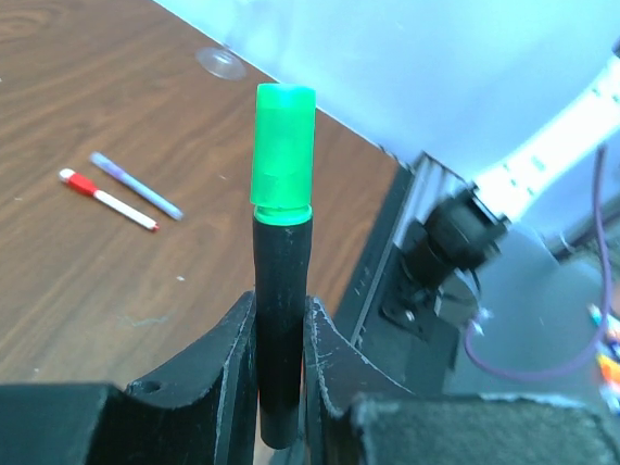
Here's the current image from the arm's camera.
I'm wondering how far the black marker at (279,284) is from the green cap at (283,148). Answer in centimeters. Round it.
4cm.
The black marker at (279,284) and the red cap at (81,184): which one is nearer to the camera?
The black marker.
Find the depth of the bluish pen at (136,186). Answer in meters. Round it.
0.47m.
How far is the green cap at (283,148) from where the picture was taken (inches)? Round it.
4in.
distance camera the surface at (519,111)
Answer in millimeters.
689mm.
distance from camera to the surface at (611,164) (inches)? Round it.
27in.
